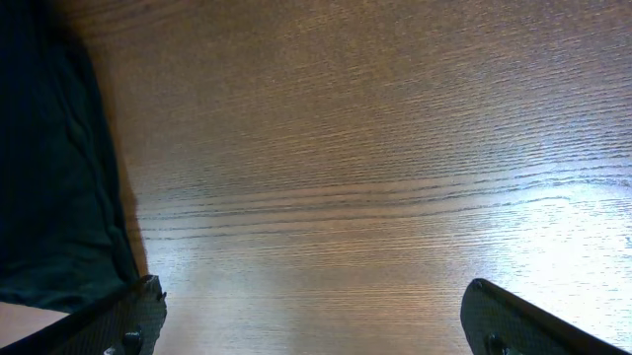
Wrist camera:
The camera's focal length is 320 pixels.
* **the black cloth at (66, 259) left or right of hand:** left
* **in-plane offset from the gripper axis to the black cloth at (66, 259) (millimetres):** 254 left, then 142 down
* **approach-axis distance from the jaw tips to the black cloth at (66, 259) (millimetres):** 187
